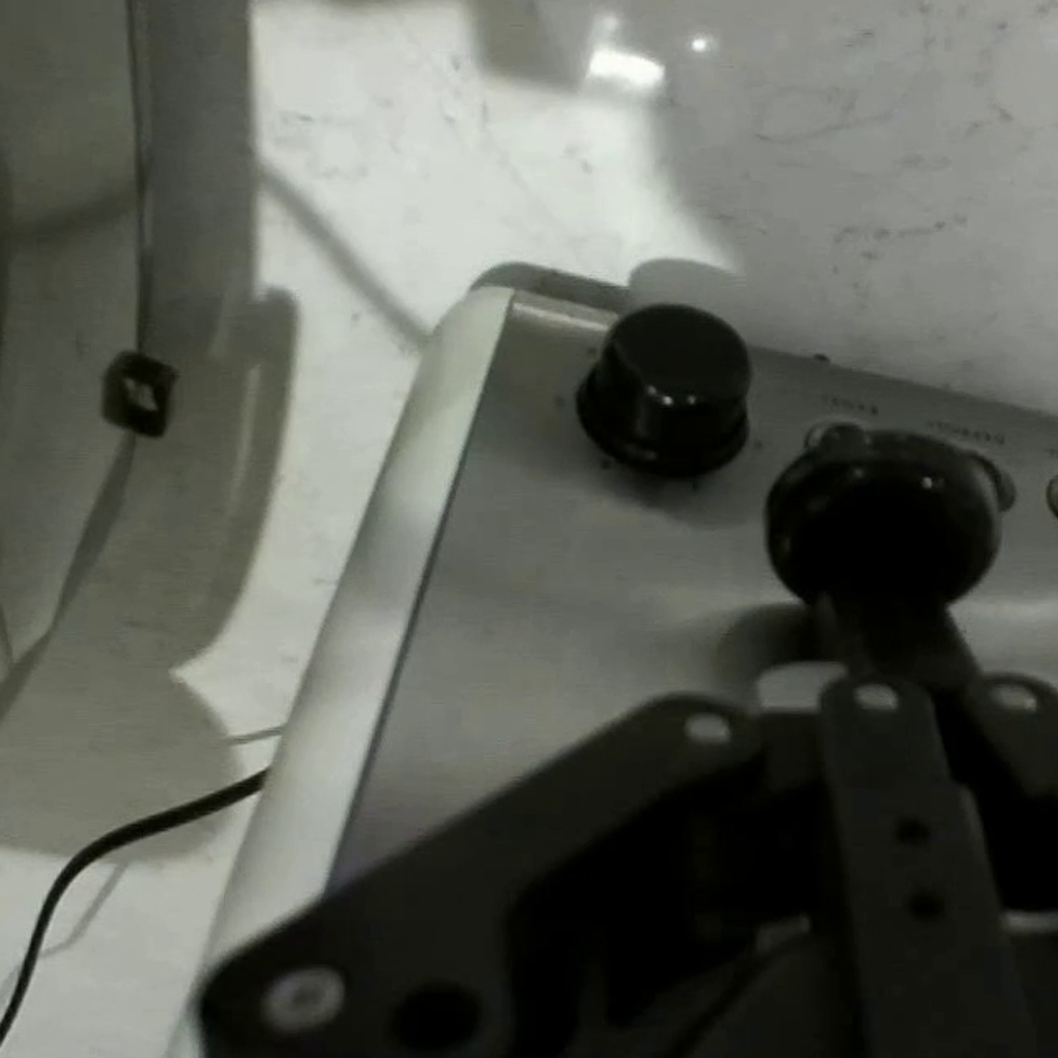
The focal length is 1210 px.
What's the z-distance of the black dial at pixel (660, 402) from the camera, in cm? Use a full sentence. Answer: In this image, the depth of the black dial at pixel (660, 402) is roughly 19.3 centimetres.
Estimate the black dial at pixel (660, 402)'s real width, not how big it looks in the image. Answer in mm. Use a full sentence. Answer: A grasp on the black dial at pixel (660, 402) requires a jaw opening of about 27 millimetres.
